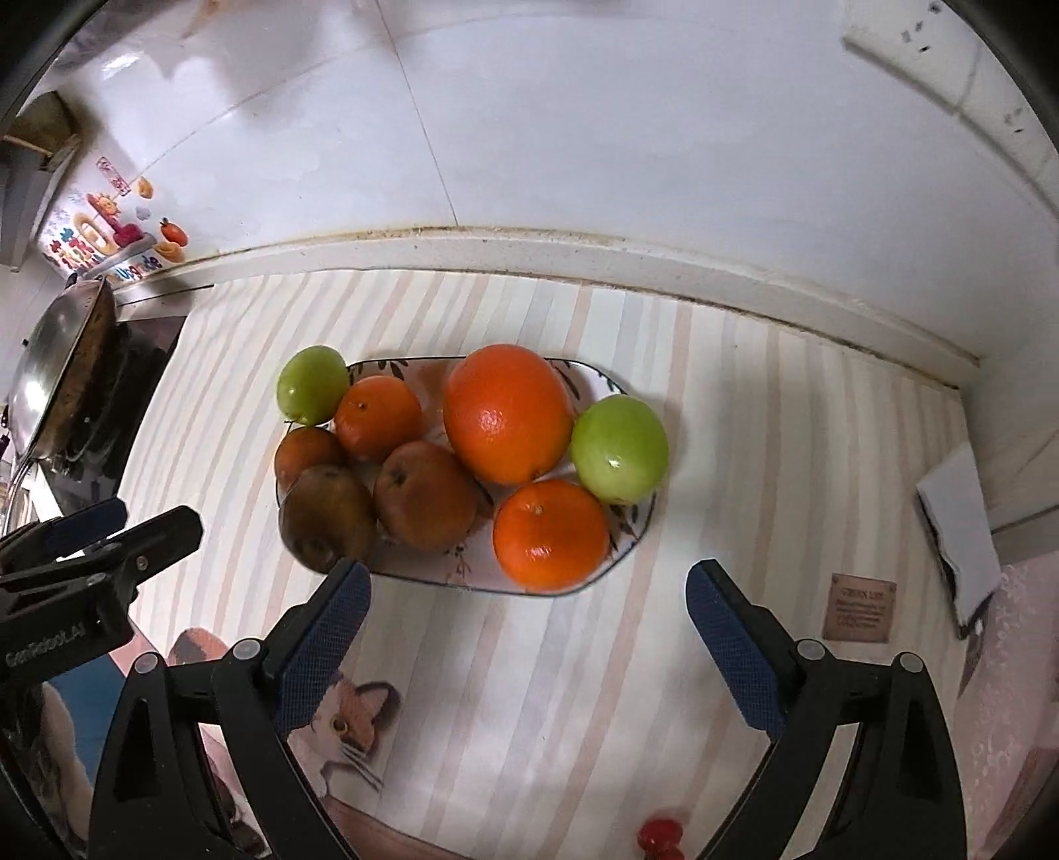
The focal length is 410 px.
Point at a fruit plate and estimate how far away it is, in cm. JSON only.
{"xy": [423, 573], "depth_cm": 24.0}
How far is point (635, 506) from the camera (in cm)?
24.1
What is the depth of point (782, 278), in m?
0.264
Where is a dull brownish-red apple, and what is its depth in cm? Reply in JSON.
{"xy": [329, 505], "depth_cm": 20.9}
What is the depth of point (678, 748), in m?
0.201
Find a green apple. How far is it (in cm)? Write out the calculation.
Location: (619, 448)
Edge pixels: (597, 401), (643, 500)
Apparent size = √((643 − 597)² + (500 − 401)²) = 109 px
Physical size ≈ 5.9 cm
Depth = focal length × physical size ÷ apparent size = 410 × 5.9 ÷ 109 = 22.2 cm
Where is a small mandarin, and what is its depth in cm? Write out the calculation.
Location: (551, 533)
Edge pixels: (492, 535), (611, 535)
Apparent size = 611 − 492 = 119 px
Physical size ≈ 6.4 cm
Depth = focal length × physical size ÷ apparent size = 410 × 6.4 ÷ 119 = 22.1 cm
